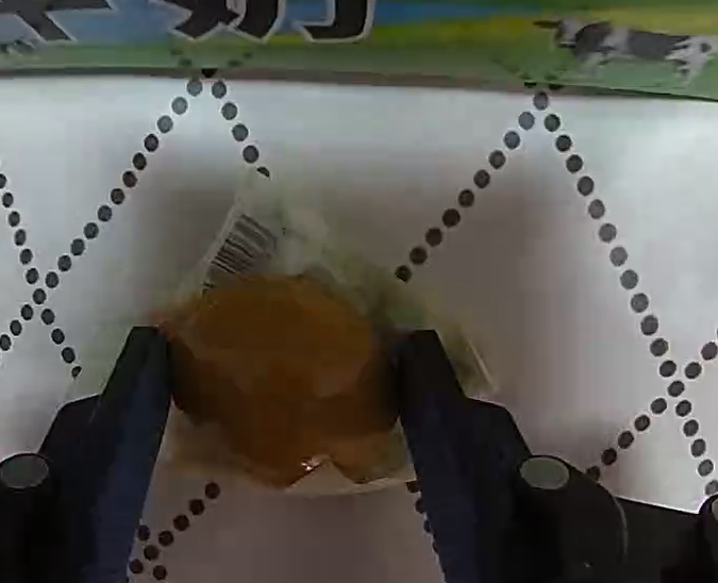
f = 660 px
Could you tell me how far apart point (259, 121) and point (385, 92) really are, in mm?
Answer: From point (259, 121) to point (385, 92) it is 24 mm.
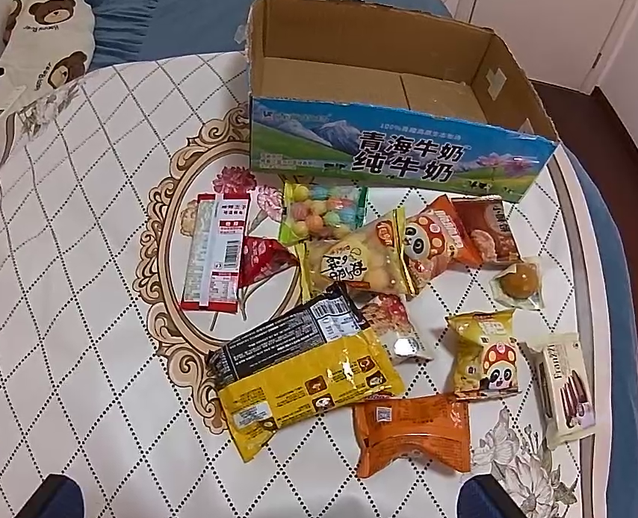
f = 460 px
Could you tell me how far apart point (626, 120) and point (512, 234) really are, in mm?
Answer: From point (626, 120) to point (512, 234) it is 2110 mm.
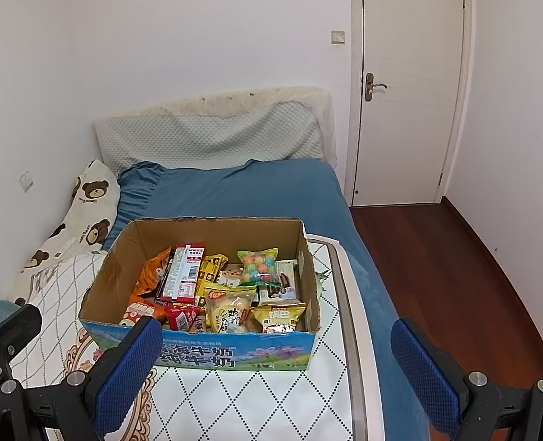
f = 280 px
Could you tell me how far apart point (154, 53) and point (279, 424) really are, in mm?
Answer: From point (154, 53) to point (279, 424) it is 1761 mm.
